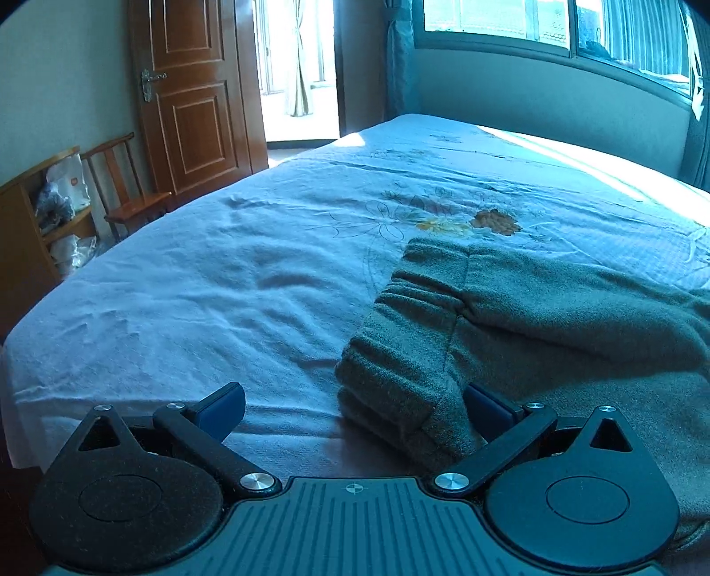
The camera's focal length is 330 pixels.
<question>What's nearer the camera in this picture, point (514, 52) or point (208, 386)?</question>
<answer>point (208, 386)</answer>
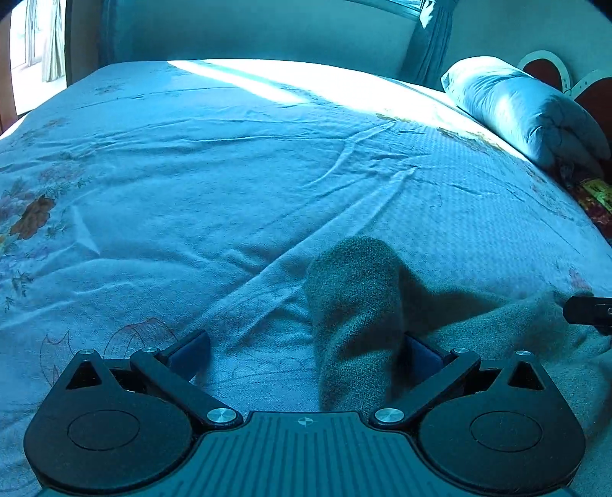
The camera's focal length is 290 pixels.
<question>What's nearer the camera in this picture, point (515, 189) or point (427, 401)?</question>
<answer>point (427, 401)</answer>
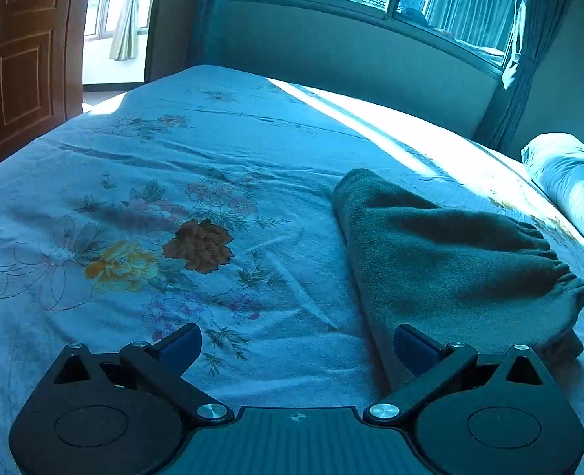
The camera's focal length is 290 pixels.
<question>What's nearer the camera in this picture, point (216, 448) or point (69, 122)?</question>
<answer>point (216, 448)</answer>
